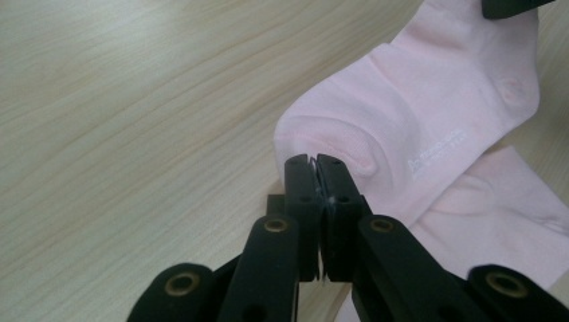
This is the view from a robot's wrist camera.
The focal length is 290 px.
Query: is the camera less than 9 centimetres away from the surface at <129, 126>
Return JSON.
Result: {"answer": false}
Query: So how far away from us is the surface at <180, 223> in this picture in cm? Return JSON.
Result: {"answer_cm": 15.3}
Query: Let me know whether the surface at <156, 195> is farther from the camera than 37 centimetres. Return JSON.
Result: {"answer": false}
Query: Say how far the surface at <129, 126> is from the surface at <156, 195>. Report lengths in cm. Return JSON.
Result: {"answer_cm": 4.7}
